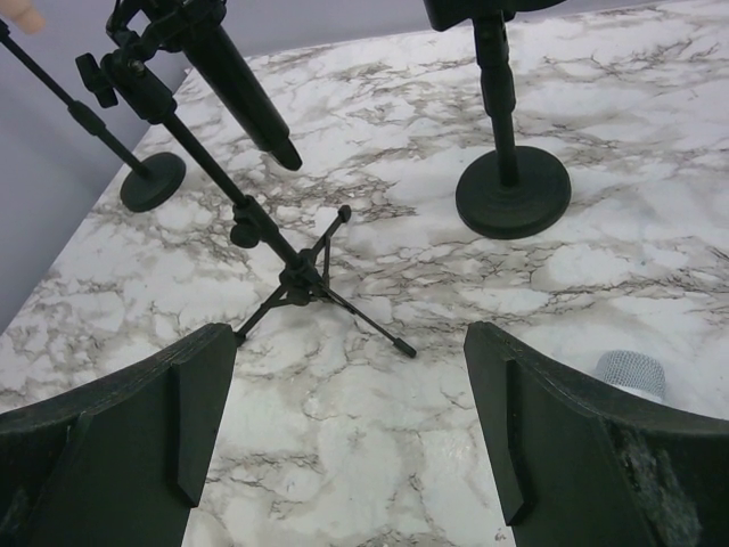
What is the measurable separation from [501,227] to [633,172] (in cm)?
13.4

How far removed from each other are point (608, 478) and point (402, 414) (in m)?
0.320

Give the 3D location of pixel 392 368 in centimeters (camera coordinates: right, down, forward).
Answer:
(2.2, 8.2, 39.7)

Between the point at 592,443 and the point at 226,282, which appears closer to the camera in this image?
the point at 592,443

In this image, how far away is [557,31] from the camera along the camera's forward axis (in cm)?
55.5

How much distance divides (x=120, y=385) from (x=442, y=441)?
0.992 ft

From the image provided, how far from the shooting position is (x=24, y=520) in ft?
0.203

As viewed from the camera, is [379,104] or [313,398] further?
[379,104]

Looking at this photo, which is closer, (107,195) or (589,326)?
(589,326)

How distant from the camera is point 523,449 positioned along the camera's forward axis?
100 millimetres

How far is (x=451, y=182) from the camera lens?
48.4 centimetres

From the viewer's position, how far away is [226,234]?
56.6cm

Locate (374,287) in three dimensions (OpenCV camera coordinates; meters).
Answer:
(0.007, 0.012, 0.448)

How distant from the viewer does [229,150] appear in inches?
25.99

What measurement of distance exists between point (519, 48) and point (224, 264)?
0.457 metres

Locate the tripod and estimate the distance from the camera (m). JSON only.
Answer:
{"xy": [299, 279], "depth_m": 0.402}

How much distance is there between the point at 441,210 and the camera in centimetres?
46.9

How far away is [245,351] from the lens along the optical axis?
462 millimetres
